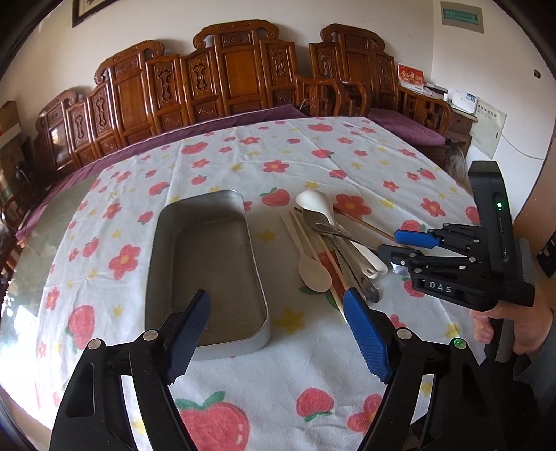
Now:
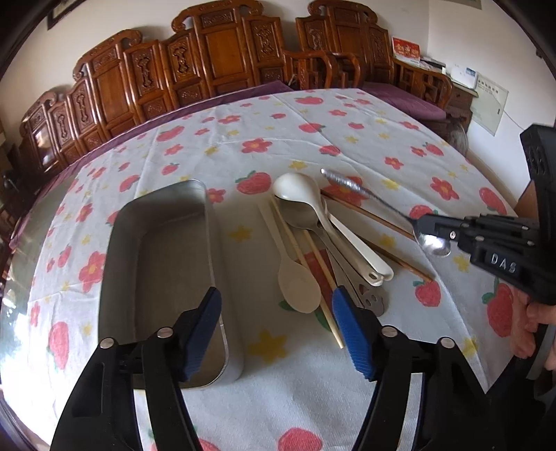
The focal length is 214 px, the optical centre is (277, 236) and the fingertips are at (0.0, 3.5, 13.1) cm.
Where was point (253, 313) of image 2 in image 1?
[278, 295]
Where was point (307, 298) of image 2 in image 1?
[321, 283]
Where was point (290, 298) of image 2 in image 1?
[308, 282]
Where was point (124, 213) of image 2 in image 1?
[167, 213]
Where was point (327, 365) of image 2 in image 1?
[336, 335]
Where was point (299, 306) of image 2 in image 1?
[315, 288]
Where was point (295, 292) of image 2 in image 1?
[312, 279]
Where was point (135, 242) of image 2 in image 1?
[172, 239]
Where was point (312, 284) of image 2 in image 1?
[324, 274]
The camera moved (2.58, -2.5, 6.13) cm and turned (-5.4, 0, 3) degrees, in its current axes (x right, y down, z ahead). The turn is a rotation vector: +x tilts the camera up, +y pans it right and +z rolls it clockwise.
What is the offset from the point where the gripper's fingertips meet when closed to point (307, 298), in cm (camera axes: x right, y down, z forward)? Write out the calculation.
Match in image 1: (321, 283)
Lens distortion: small
Without the rotation = (321, 283) rotated by (5.4, 0, -3) degrees = (322, 260)
Shift in y = 260 - 298 = -38 px
Pixels from centre = 260 - 236 = 24 px
Depth = (focal length × move down - pixels from centre × move ahead) / shift = (214 × (-2.5) - 24 × 6.13) / (-38) = (-535 - 147.12) / (-38) = -682.12 / (-38) = 18.0 cm
Right of the camera ≈ 2.6 cm
Down from the camera ≈ 5.4 cm
From the fingertips = (right, down, depth) - fingertips = (2.6, 5.4, 18.0) - (0.0, 3.5, 13.1) = (2.6, 1.9, 4.9) cm
Between the fingers? no
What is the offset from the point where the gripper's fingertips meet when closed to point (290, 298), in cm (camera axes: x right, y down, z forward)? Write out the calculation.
Match in image 1: (308, 282)
Lens distortion: small
Without the rotation = (308, 282) rotated by (5.4, 0, -3) degrees = (309, 260)
Shift in y = 260 - 298 = -38 px
Pixels from centre = 260 - 236 = 24 px
Depth = (focal length × move down - pixels from centre × move ahead) / shift = (214 × (-2.5) - 24 × 6.13) / (-38) = (-535 - 147.12) / (-38) = -682.12 / (-38) = 18.0 cm
Right of the camera ≈ 1.1 cm
Down from the camera ≈ 5.4 cm
From the fingertips = (right, down, depth) - fingertips = (1.1, 5.4, 18.0) - (0.0, 3.5, 13.1) = (1.1, 1.9, 4.9) cm
Between the fingers? no
